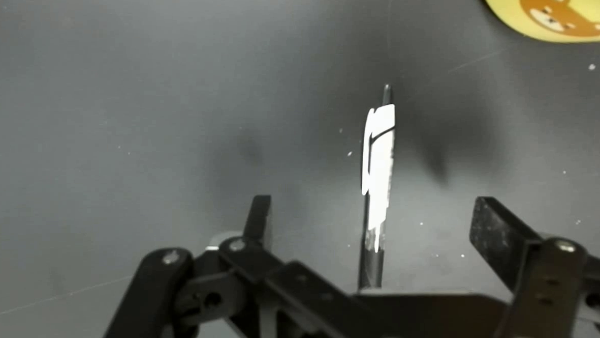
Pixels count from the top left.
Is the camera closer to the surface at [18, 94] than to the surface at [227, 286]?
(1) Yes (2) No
(2)
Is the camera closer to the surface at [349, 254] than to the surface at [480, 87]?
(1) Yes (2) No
(2)
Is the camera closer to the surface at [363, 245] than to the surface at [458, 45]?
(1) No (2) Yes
(1)
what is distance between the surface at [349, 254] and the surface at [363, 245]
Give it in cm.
1.0 cm
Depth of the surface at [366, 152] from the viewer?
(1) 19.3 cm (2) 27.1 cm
(1)
